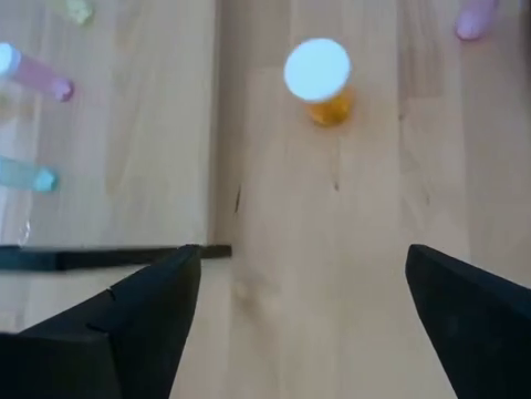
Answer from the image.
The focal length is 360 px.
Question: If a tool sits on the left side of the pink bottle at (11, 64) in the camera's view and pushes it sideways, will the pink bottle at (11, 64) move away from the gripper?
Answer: no

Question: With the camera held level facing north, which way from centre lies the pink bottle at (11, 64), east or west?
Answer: west

